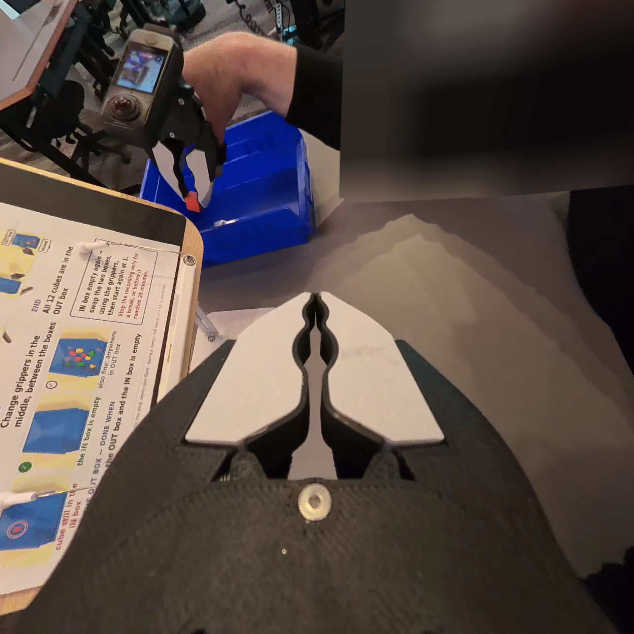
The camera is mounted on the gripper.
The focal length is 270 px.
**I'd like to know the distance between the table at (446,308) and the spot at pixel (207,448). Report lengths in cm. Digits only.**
36.0

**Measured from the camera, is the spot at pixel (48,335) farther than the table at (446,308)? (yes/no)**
No

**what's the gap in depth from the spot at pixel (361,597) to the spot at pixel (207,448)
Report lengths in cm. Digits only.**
2.3

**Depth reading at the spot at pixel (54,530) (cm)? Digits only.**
18.6

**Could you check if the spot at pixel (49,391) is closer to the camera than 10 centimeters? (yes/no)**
No

